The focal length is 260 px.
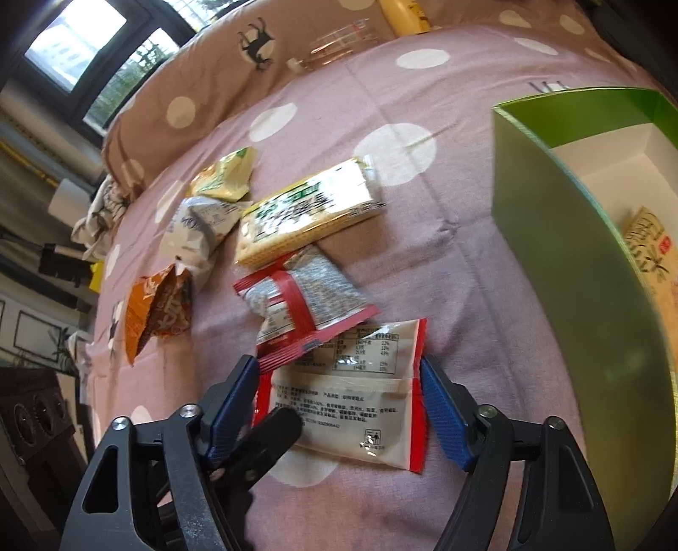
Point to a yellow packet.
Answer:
(653,254)

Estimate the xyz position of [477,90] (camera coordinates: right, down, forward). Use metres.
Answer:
(0.129, -0.184, 0.162)

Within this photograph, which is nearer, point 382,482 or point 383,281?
point 382,482

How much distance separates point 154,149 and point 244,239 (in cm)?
49.0

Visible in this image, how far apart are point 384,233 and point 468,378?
94mm

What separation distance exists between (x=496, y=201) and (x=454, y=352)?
79 millimetres

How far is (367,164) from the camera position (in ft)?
0.572

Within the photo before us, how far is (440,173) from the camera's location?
0.150 m

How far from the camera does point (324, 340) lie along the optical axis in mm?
120

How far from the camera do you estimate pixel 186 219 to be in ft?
0.609

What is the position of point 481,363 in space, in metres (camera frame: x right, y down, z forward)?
(0.066, 0.034, 0.105)

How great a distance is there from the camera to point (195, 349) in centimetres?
19.0

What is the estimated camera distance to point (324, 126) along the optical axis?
0.221 metres

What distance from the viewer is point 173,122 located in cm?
37.7

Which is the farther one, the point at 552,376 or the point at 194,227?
the point at 194,227

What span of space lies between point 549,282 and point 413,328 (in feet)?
0.224

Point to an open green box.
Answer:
(572, 276)

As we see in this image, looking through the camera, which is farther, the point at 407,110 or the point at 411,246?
the point at 407,110

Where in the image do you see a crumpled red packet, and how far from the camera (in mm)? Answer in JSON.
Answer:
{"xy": [305, 293], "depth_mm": 132}

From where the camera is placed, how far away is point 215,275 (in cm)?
20.9
